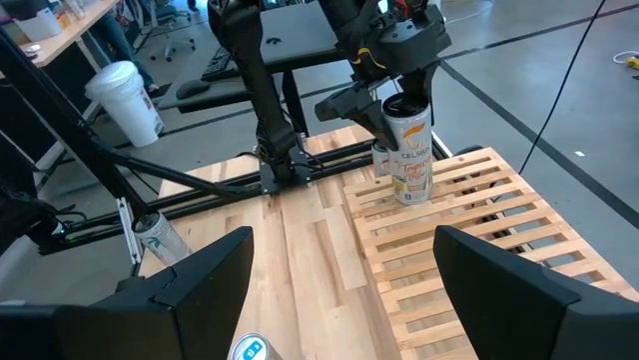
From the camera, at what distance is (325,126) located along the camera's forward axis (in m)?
2.467

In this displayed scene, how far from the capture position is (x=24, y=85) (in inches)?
21.05

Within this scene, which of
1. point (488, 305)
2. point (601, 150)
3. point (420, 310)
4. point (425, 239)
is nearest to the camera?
point (488, 305)

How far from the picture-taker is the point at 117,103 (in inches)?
98.97

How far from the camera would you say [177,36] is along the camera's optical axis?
182.98 inches

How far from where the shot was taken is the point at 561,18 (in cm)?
302.8

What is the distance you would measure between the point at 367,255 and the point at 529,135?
6.675ft

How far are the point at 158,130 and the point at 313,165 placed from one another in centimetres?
252.0

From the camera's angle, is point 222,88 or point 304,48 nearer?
point 304,48

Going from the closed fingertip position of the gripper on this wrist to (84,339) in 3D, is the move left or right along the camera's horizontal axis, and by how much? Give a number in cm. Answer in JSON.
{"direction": "left", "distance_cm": 3.9}

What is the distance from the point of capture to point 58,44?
2012mm

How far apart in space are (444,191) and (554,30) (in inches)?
134.36

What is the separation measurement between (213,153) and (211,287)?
255.4cm

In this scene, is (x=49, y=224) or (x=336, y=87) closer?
(x=49, y=224)

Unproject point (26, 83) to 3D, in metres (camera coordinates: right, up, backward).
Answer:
(-0.488, 0.167, -0.535)

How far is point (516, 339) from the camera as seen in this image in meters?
0.069

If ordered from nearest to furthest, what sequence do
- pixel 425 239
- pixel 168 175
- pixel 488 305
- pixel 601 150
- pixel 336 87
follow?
pixel 488 305
pixel 425 239
pixel 168 175
pixel 601 150
pixel 336 87

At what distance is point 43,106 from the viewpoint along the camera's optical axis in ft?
1.846

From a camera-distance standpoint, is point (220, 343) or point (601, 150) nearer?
point (220, 343)

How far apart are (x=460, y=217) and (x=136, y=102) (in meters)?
2.813

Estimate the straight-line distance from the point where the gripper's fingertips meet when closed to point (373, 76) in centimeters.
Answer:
29.4

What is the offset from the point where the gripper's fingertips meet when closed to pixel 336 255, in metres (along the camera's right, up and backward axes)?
(0.030, -0.124, -0.523)

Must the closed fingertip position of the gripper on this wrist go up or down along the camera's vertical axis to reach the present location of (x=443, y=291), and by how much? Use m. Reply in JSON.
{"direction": "down", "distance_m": 0.109}

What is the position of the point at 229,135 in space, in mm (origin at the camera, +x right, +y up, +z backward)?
(-717, 389, -2645)

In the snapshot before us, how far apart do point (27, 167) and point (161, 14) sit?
121.69 inches

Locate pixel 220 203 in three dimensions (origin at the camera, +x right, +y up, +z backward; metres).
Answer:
(-0.239, -0.051, -0.801)

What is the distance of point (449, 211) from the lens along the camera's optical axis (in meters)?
0.448
